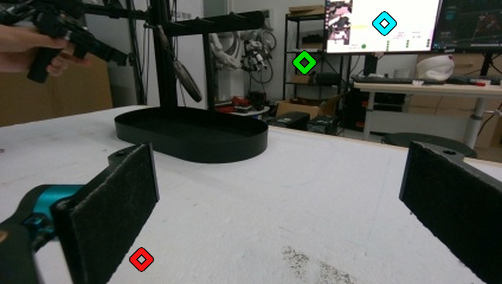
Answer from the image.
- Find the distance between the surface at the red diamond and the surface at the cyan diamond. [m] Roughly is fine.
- 1.7 m
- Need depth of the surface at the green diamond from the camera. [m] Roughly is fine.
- 3.2 m
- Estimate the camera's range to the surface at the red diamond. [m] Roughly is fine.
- 0.2 m
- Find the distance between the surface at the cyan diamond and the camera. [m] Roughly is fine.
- 1.5 m
